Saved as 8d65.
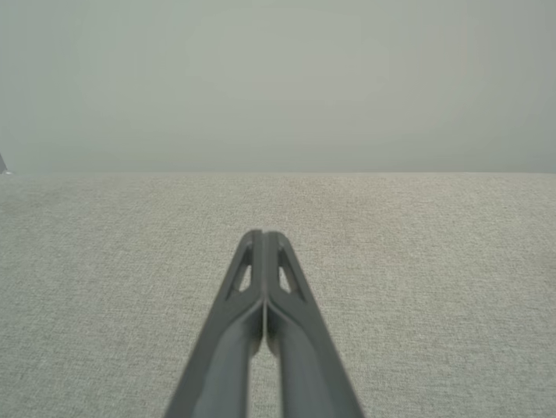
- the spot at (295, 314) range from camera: 7.6 cm.
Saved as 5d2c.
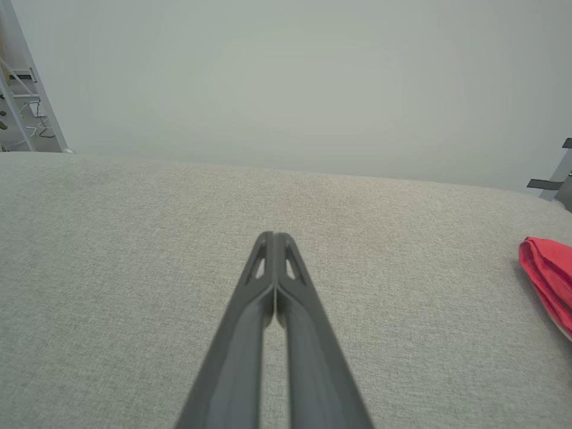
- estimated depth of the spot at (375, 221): 34.7 cm.
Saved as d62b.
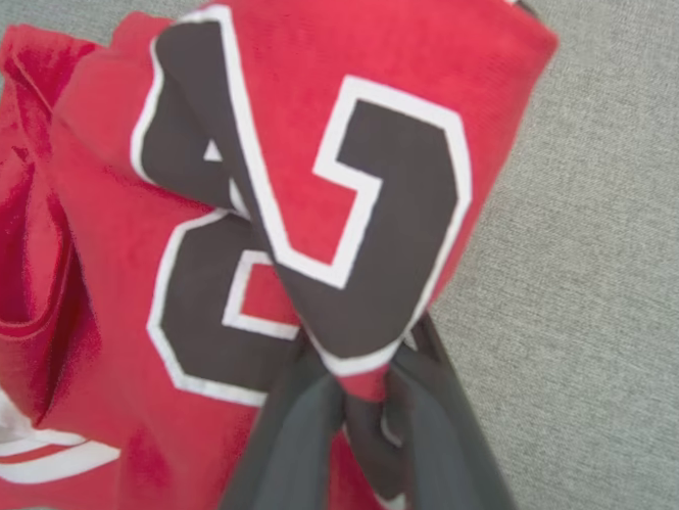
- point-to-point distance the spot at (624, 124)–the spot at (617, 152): 1.3 cm.
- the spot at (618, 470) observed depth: 16.9 cm.
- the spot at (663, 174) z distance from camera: 19.1 cm.
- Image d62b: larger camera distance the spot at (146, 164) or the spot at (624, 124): The spot at (624, 124).
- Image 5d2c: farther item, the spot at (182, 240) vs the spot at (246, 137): The spot at (246, 137).
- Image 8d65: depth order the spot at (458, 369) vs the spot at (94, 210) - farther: The spot at (94, 210).
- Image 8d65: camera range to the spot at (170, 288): 28.5 cm.
